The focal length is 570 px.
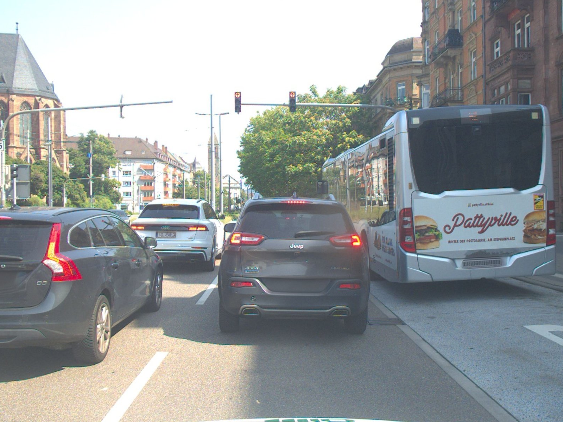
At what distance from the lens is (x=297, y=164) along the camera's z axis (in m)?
66.3

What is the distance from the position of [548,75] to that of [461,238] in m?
22.2

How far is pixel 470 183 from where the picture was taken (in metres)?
8.80

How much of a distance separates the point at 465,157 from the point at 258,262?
408 centimetres

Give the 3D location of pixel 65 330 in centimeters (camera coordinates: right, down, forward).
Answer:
(-188, 99, 494)

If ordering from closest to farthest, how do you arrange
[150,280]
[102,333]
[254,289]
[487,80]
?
[102,333] < [254,289] < [150,280] < [487,80]

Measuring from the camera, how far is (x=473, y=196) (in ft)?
28.9

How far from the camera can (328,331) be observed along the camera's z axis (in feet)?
22.4

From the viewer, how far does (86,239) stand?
5.49 m

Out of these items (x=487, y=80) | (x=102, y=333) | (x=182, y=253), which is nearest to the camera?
(x=102, y=333)

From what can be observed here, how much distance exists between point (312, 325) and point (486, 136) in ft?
13.7

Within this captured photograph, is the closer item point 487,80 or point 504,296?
point 504,296

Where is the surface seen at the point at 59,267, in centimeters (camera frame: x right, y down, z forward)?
(-196, 48, 500)

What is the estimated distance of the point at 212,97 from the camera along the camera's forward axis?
4498cm

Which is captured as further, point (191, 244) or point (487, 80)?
point (487, 80)

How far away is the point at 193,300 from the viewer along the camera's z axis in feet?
30.6

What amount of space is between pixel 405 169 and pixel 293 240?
3170mm

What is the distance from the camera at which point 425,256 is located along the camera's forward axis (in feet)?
29.0

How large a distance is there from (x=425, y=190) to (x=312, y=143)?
55.4 meters

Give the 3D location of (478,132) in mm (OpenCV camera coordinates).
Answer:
(3065, -1177, 8870)

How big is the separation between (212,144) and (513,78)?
2385 cm

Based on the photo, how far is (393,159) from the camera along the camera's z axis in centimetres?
955

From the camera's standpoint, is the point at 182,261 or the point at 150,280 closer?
the point at 150,280
